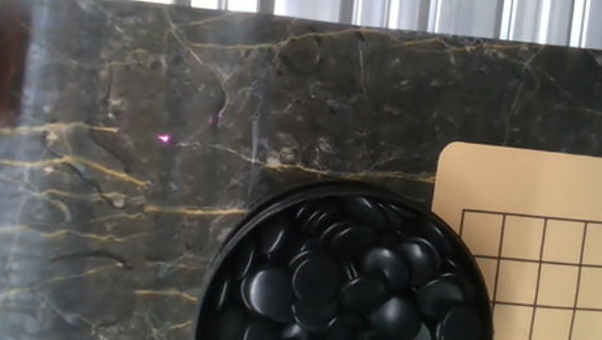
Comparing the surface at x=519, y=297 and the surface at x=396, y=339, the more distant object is the surface at x=519, y=297.
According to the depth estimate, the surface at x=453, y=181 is 30.0 centimeters from the camera.
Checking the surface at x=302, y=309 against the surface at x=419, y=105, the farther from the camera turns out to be the surface at x=419, y=105.
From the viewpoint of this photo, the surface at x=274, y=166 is 29.3 centimeters away.
